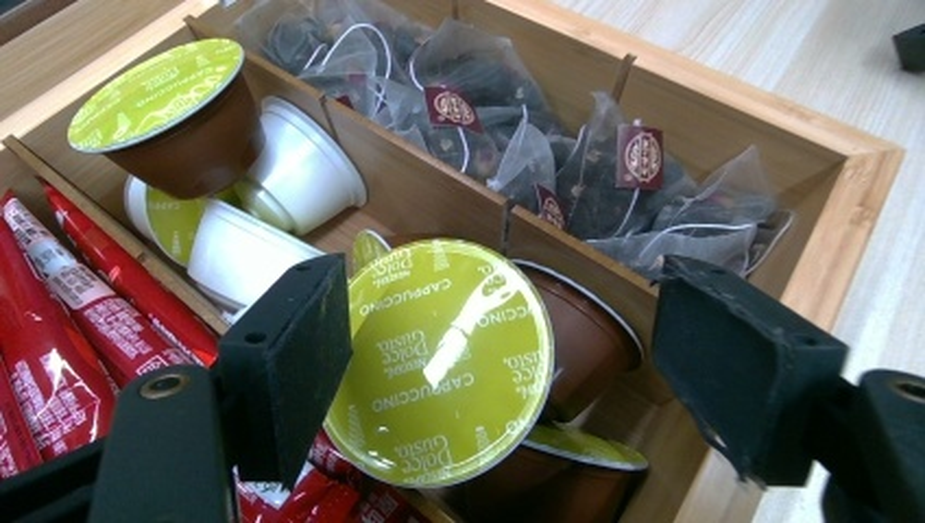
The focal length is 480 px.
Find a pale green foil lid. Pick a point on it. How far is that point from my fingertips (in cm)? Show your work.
Where the fingertips would meet: pixel (503, 293), depth ≈ 11.4 cm
Pale green foil lid: pixel (151, 96), depth ≈ 13.0 cm
Forward = object depth - fingertip depth = 13.0 - 11.4 = 1.6 cm
Right of the fingertips ≈ -9.6 cm
Down from the fingertips ≈ -5.3 cm
Distance = √(forward² + right² + down²) = √(1.6² + (-9.6)² + (-5.3)²) = 11.1 cm
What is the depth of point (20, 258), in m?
0.119
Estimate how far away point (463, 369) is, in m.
0.098
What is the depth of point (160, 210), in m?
0.159
